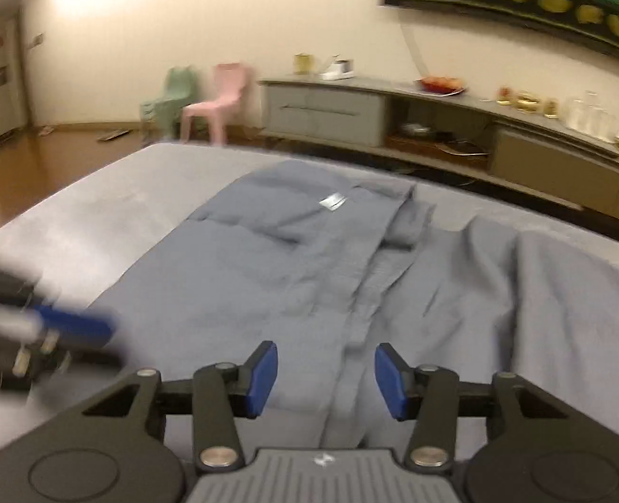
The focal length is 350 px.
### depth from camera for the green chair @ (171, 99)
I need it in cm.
224.3 centimeters.

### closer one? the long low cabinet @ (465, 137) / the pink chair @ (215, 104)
The long low cabinet.

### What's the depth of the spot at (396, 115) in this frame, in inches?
62.0 inches.

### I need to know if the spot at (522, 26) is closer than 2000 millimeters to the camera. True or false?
True.

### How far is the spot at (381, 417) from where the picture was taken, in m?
0.194 meters.

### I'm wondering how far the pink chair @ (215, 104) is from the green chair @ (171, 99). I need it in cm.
45.5 centimeters.

